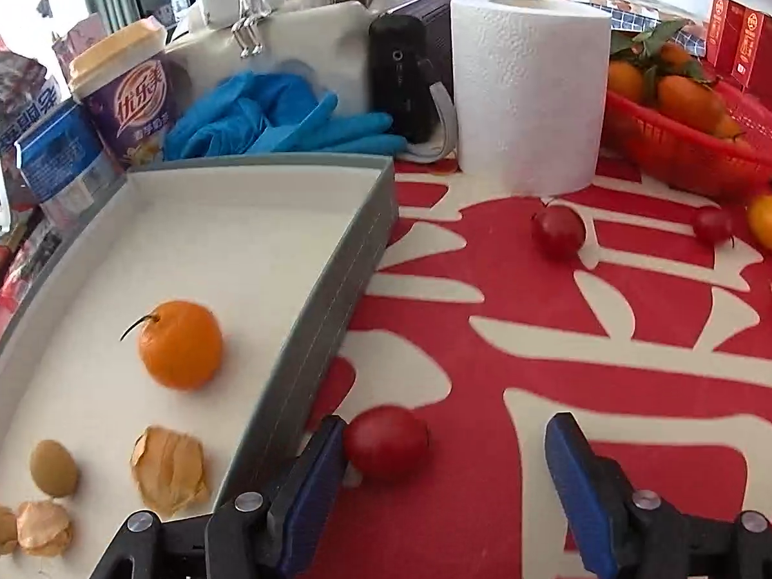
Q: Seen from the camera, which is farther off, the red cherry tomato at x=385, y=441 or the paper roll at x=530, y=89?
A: the paper roll
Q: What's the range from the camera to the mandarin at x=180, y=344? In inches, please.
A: 5 inches
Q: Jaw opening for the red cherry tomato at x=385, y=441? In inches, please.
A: 1 inch
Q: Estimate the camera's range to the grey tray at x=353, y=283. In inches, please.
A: 6 inches
